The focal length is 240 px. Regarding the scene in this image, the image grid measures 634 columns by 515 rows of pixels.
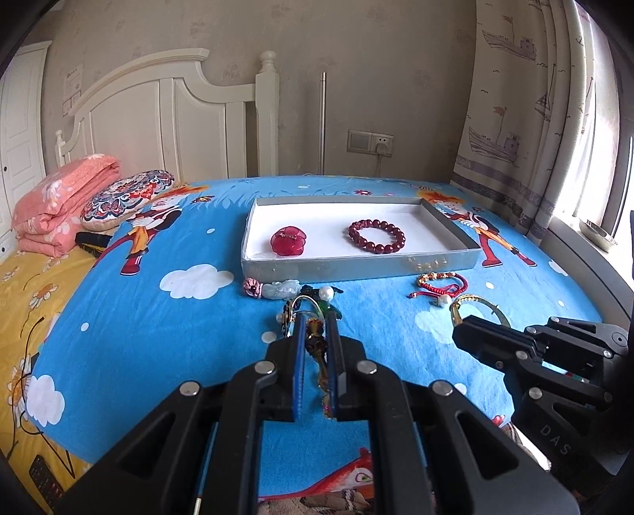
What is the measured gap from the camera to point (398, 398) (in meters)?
0.06

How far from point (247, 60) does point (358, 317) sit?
96.4 centimetres

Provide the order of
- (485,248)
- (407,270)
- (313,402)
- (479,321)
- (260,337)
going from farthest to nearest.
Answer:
(485,248)
(407,270)
(260,337)
(313,402)
(479,321)

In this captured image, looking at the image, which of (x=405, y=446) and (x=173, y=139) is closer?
(x=405, y=446)

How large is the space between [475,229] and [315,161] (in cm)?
66.2

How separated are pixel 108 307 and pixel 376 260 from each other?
300 millimetres

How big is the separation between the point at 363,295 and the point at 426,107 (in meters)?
0.86

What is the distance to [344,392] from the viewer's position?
7.1cm

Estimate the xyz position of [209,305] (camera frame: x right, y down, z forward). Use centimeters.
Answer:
(-10.2, 4.2, 21.6)

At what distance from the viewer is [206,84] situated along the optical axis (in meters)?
0.67

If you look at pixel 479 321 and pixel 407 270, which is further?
pixel 407 270

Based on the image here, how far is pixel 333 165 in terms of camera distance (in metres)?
0.88

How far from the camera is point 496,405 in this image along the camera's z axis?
0.419 feet

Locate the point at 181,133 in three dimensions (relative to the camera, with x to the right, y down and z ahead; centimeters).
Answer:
(-54.6, -51.5, 78.2)

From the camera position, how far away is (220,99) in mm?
708

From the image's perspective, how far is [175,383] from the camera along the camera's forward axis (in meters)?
0.14

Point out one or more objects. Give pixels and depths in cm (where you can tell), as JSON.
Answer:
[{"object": "red flower brooch", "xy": [288, 241], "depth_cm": 27.2}, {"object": "gold bead bracelet", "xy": [316, 342]}, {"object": "red bead bracelet", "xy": [377, 236]}, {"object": "folded pink quilt", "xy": [60, 206]}, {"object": "pillow", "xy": [127, 196], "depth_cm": 53.5}, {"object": "pearl", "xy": [327, 293], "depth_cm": 21.8}]

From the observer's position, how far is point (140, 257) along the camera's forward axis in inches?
10.85
